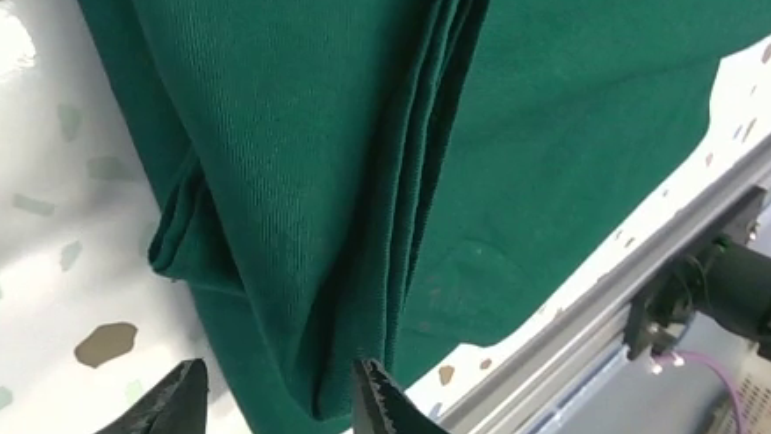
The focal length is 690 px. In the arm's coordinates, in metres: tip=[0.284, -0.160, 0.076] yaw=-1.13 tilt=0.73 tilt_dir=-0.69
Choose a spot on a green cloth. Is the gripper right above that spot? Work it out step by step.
Green cloth: pixel (406, 55)
Going straight down, the gripper lands at: (140, 243)
Offset right in the picture: about 0.045 m
Offset up in the picture: about 0.057 m
Picture right, in the arm's axes = (cos(yaw), sin(yaw)) = (cos(-1.13), sin(-1.13)) = (0.427, -0.904)
Picture up, in the arm's axes = (-sin(yaw), cos(yaw)) = (0.904, 0.427)
Move = offset right * picture right + offset up * picture up = 0.045 * (0.427, -0.904) + 0.057 * (0.904, 0.427) = (0.071, -0.016) m
New position = tip + move = (0.284, -0.160) + (0.071, -0.016) = (0.355, -0.176) m
Length of the move = sqrt(0.071^2 + (-0.016)^2) = 0.073 m
Lined up (within 0.02 m)? 0.073 >= 0.02, so no
